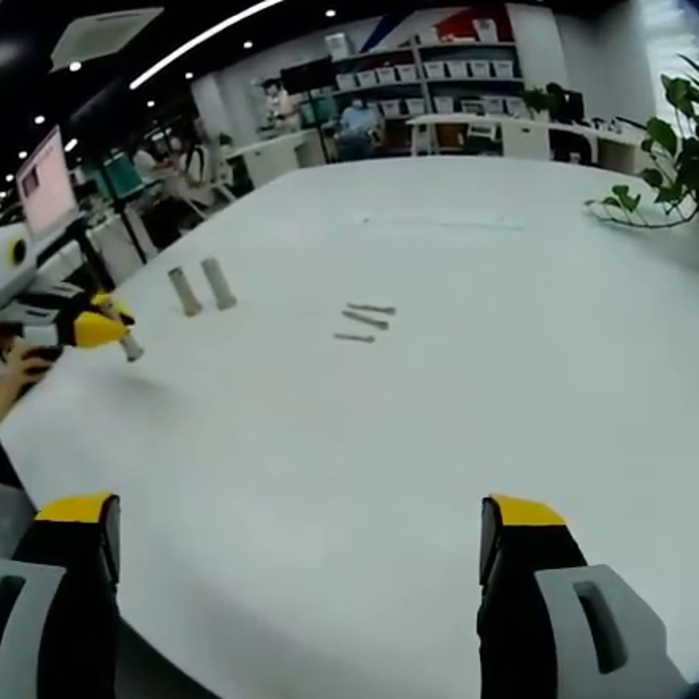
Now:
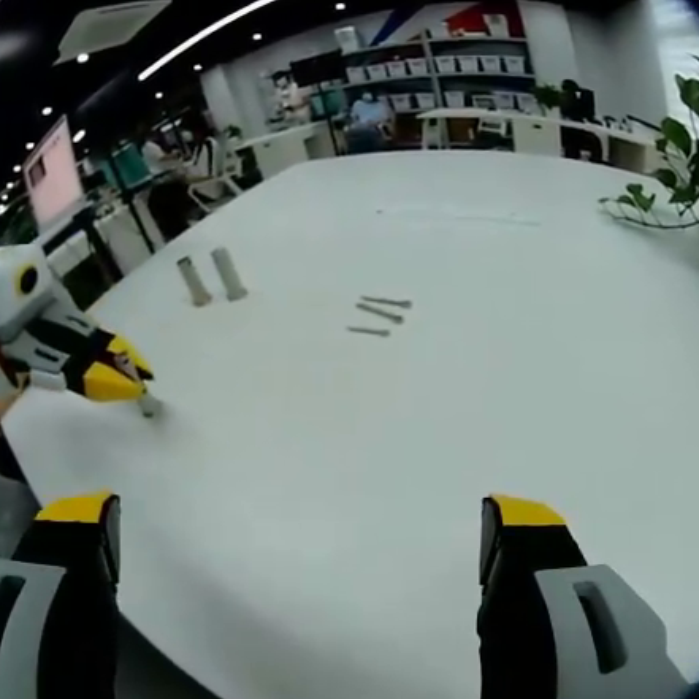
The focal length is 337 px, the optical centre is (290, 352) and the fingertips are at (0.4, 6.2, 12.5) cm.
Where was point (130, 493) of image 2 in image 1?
[129, 493]
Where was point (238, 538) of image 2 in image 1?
[232, 537]
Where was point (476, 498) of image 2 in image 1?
[474, 500]
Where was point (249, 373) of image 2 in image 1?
[239, 379]
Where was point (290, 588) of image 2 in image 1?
[284, 587]
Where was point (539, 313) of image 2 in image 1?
[524, 316]
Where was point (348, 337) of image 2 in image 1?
[336, 344]
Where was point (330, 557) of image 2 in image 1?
[322, 556]
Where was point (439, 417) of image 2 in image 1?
[427, 420]
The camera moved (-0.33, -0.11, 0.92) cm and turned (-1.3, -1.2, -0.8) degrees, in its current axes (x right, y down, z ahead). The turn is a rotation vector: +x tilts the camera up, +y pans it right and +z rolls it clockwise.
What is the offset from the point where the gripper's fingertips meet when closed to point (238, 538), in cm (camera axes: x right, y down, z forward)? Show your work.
Match in image 1: (232, 537)
Lens distortion: too large to triangulate
Depth ≈ 18.2 cm
Right of the camera ≈ -3.2 cm
Down from the camera ≈ 11.3 cm
Offset = (right, down, depth) - fingertips = (-3.2, 11.3, 18.2) - (0.4, 6.2, 12.5) = (-3.6, 5.1, 5.7) cm
Is that point where the fingertips would close? no
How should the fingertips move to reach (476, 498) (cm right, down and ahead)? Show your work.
Match in image 1: (474, 500)
Lens distortion: too large to triangulate
Depth ≈ 15.7 cm
Right of the camera ≈ 10.5 cm
Down from the camera ≈ 8.3 cm
Offset = (right, down, depth) - fingertips = (10.5, 8.3, 15.7) - (0.4, 6.2, 12.5) = (10.1, 2.1, 3.2) cm
Is that point where the fingertips would close? no
